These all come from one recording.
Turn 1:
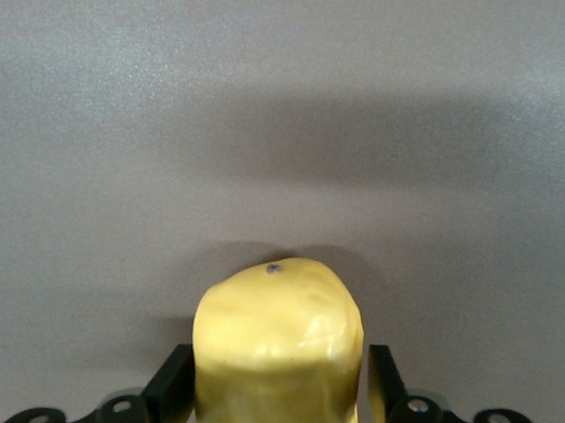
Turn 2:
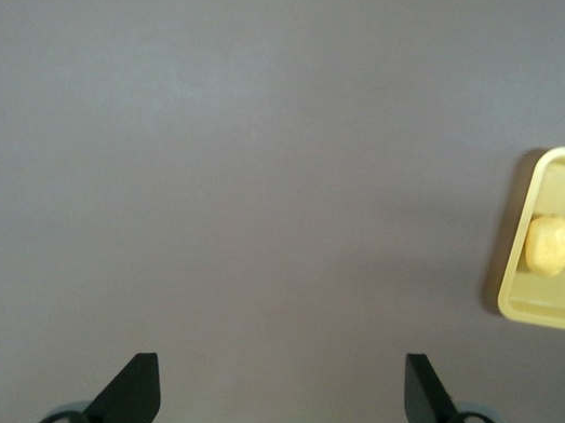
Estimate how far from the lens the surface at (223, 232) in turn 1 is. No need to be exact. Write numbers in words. Six inches.
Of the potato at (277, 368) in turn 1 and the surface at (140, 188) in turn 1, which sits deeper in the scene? The surface at (140, 188) in turn 1.
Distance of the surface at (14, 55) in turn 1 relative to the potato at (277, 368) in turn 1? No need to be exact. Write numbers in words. Five inches.
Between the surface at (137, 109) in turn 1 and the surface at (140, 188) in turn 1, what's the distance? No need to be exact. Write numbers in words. One inch.
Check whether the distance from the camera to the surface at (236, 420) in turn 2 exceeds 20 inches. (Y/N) Y.
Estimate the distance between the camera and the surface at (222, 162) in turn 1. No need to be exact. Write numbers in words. Six inches.
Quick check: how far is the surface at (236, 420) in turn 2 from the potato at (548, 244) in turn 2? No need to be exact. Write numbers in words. Twenty-two inches.
